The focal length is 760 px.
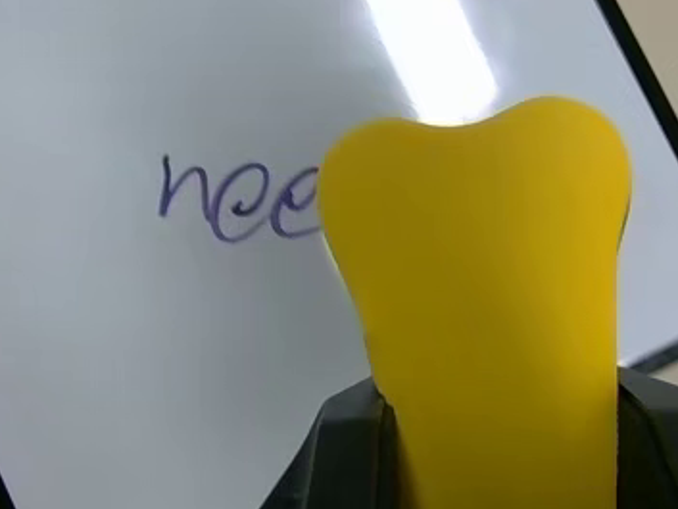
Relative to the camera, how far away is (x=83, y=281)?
21.8 cm

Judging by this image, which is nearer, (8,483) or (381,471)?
(381,471)

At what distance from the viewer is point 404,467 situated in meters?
0.08

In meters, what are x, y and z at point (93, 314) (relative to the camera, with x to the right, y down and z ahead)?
(-0.068, 0.017, 0.217)

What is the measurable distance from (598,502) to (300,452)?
0.03 metres

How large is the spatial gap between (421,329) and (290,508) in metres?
0.03

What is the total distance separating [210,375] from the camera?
21.2 centimetres

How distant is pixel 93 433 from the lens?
0.22 meters

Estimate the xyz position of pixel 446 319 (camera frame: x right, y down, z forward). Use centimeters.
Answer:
(1.2, 0.7, 8.2)

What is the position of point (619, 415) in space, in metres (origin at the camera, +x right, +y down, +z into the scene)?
(0.030, 0.017, 0.077)

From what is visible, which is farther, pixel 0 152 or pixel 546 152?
pixel 0 152

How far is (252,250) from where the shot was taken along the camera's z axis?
21.1cm

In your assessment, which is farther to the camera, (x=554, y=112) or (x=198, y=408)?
(x=198, y=408)

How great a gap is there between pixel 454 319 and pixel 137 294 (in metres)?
0.15

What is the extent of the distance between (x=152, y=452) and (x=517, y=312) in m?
0.16

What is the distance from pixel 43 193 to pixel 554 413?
17.9 centimetres

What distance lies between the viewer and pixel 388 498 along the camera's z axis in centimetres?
6.9

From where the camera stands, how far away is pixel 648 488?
0.07 meters

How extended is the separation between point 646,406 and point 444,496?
0.92 inches

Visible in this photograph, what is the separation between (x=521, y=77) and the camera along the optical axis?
0.665 feet

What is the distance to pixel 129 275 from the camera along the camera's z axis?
21.6 cm
